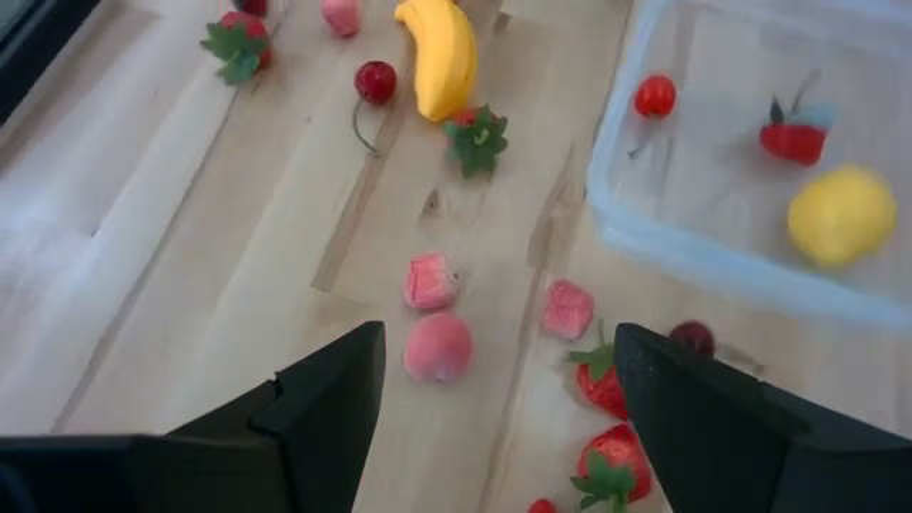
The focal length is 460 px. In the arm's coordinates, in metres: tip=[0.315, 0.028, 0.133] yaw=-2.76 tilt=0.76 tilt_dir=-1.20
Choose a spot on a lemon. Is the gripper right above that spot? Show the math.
Lemon: at (840, 214)
Where the gripper would land: (480, 406)
Gap right in the picture: about 0.177 m
Gap up in the picture: about 0.083 m
Picture right, in the arm's axes = (cos(yaw), sin(yaw)) = (cos(-2.76), sin(-2.76)) = (-0.928, -0.372)
Picture up, in the arm's axes = (-sin(yaw), cos(yaw)) = (0.372, -0.928)
Move = gap right * picture right + gap up * picture up = 0.177 * (-0.928, -0.372) + 0.083 * (0.372, -0.928) = (-0.133, -0.143) m
Target = tip + move = (0.315, 0.028) + (-0.133, -0.143) = (0.182, -0.115) m
Length of the move = sqrt((-0.133)^2 + (-0.143)^2) = 0.195 m
Lined up (within 0.02 m)? 0.195 >= 0.02, so no
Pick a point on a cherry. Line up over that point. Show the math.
Cherry: at (654, 94)
Where the gripper would land: (480, 406)
Gap right in the picture: about 0.105 m
Gap up in the picture: about 0.169 m
Picture right, in the arm's axes = (cos(yaw), sin(yaw)) = (cos(-2.76), sin(-2.76)) = (-0.928, -0.372)
Picture up, in the arm's axes = (-sin(yaw), cos(yaw)) = (0.372, -0.928)
Move = gap right * picture right + gap up * picture up = 0.105 * (-0.928, -0.372) + 0.169 * (0.372, -0.928) = (-0.035, -0.196) m
Target = tip + move = (0.315, 0.028) + (-0.035, -0.196) = (0.280, -0.168) m
Length of the move = sqrt((-0.035)^2 + (-0.196)^2) = 0.199 m
Already lined up (within 0.02 m)? 0.199 >= 0.02, so no
